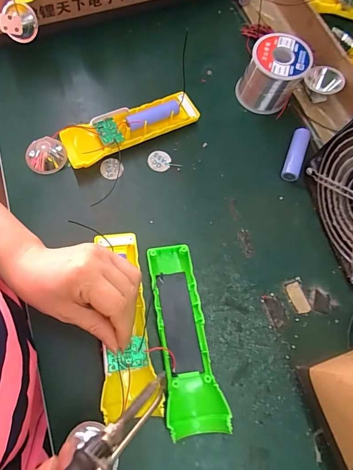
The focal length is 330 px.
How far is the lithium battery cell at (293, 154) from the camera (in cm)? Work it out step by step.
Edge pixels: (305, 128), (288, 181)
Actual size ≈ 6.6 cm
Apparent size = √((305 − 288)² + (181 − 128)²) = 56 px
Distance from the camera = focal length × actual size ÷ apparent size = 330 × 6.6 ÷ 56 = 38.9 cm
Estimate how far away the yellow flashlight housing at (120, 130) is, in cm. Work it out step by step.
Edge pixels: (66, 152), (191, 101)
Actual size ≈ 16.1 cm
Apparent size = √((191 − 66)² + (152 − 101)²) = 135 px
Distance from the camera = focal length × actual size ÷ apparent size = 330 × 16.1 ÷ 135 = 39.4 cm
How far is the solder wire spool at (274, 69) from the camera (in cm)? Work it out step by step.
Edge pixels: (295, 36), (246, 109)
Actual size ≈ 10.9 cm
Apparent size = √((295 − 246)² + (109 − 36)²) = 88 px
Distance from the camera = focal length × actual size ÷ apparent size = 330 × 10.9 ÷ 88 = 40.9 cm
